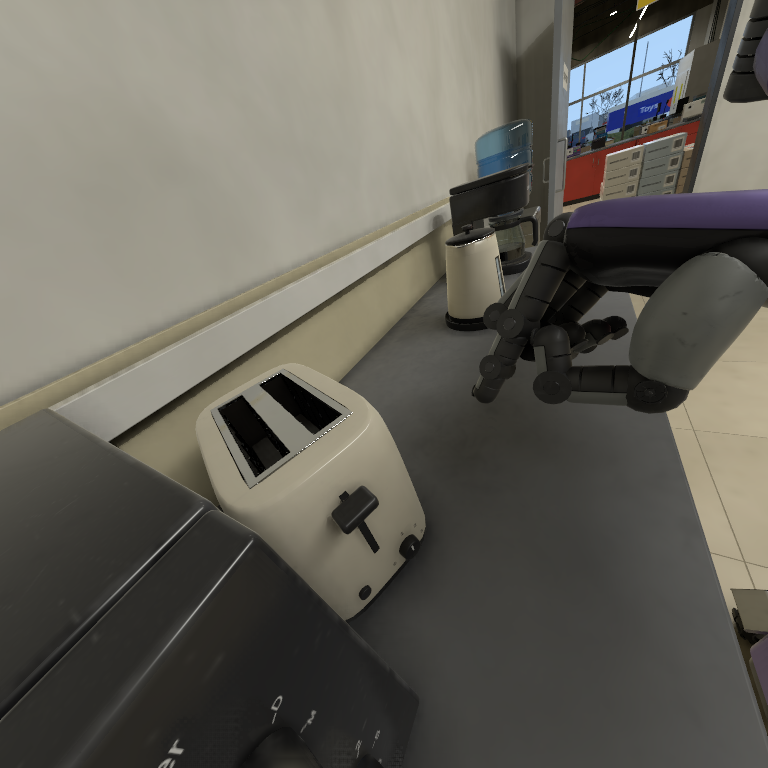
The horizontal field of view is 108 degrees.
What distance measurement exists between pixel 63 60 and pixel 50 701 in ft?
1.90

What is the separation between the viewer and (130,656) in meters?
0.07

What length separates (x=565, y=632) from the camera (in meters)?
0.24

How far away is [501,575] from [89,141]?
26.88 inches

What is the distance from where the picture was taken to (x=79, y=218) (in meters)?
0.33

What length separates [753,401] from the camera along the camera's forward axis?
1.31 meters

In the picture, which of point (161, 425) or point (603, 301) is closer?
point (161, 425)

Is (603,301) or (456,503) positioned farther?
(603,301)

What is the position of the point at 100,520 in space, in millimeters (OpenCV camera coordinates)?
(-113, 55, 111)

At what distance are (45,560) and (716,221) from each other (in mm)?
359

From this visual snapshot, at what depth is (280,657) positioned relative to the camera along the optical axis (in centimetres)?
9.8

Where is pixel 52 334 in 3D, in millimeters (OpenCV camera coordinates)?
(-381, -57, 318)

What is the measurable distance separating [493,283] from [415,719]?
735 millimetres

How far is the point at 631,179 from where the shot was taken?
384.6 cm

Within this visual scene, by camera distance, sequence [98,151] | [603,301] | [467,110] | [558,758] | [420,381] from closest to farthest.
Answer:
[558,758], [98,151], [420,381], [603,301], [467,110]

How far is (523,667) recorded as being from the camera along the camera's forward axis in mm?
229

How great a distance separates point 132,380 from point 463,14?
6.871 ft

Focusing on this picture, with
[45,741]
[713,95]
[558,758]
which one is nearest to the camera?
[45,741]

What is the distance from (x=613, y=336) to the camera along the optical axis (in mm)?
265

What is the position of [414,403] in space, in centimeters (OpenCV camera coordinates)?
(6.1, 3.9, 55.5)

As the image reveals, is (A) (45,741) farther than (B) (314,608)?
No

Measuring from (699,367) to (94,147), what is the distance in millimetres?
638

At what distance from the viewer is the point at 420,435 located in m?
0.48
